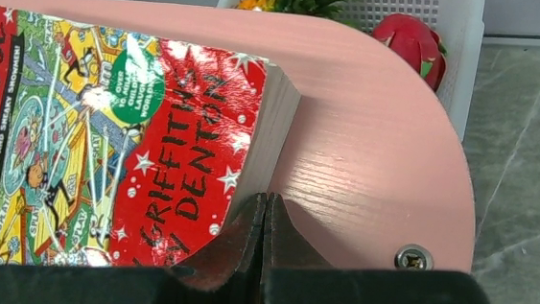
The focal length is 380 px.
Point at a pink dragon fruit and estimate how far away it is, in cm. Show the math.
Pixel: (410, 43)
Edges: (384, 17), (444, 70)
Span in pixels = √((444 - 384)² + (70 - 17)²) = 80 px
Physical span ≈ 10.0 cm
Distance from the camera = focal length × physical span / span in pixels = 380 × 10.0 / 80 = 47.5 cm
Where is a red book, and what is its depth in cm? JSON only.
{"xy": [111, 140], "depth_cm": 15.6}
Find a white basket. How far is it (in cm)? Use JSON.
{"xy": [436, 0], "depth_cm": 46.0}
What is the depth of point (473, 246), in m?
0.127
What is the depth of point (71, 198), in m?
0.161
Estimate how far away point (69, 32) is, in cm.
17.4
